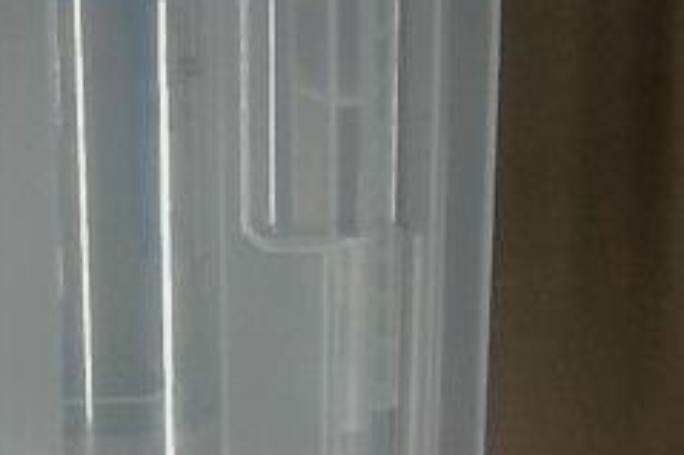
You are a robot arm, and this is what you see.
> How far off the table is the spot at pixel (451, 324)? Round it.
18 cm
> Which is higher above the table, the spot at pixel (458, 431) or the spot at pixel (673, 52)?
the spot at pixel (458, 431)
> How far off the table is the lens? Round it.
47 cm
